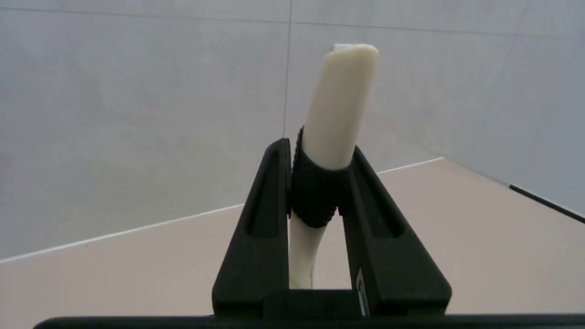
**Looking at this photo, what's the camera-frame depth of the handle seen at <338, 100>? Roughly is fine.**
The depth is 9 cm.

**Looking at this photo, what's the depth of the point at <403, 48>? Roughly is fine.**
The depth is 66 cm.

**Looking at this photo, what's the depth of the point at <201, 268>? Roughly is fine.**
The depth is 53 cm.

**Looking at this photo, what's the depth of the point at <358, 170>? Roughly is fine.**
The depth is 10 cm.

